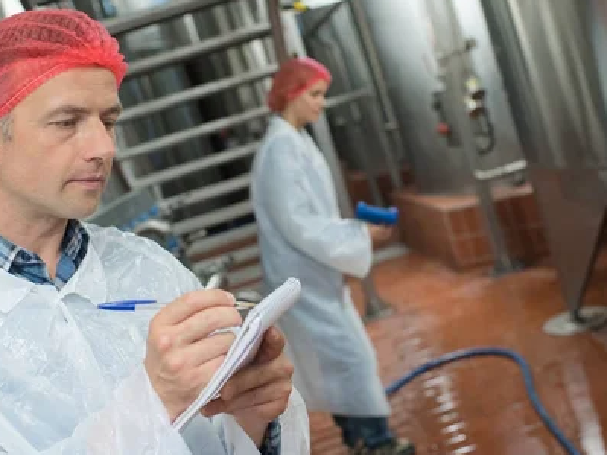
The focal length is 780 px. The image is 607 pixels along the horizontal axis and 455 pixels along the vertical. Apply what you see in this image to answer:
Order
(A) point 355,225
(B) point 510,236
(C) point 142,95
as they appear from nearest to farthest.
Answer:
(A) point 355,225, (B) point 510,236, (C) point 142,95

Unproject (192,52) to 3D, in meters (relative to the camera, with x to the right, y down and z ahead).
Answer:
(-0.52, -0.83, 3.64)

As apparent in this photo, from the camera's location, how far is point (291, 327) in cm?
291

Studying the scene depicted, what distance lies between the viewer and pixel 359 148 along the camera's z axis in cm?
764

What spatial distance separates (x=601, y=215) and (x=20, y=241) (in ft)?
8.05

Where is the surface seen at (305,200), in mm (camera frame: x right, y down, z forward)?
(5, -99, 2797)

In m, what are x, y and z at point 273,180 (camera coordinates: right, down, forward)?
(-0.11, -0.17, 2.81)

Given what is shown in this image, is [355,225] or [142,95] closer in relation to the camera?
[355,225]

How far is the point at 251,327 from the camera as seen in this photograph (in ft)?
2.94

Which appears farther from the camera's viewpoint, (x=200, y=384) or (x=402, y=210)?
(x=402, y=210)

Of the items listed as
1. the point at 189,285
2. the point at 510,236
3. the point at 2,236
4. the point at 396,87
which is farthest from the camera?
the point at 396,87

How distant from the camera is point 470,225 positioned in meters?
5.28

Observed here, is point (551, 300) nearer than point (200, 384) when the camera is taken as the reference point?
No

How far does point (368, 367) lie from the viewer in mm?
2852

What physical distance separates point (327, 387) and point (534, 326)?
1443 millimetres

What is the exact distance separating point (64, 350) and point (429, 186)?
211 inches

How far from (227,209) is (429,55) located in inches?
87.1

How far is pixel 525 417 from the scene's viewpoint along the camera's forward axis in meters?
2.97

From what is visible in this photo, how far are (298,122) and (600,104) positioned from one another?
3.54 ft

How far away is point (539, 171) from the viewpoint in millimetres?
3473

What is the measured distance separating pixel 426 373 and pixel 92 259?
2.75m

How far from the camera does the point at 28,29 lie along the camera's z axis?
1.09 meters

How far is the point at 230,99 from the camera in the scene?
8.03 m
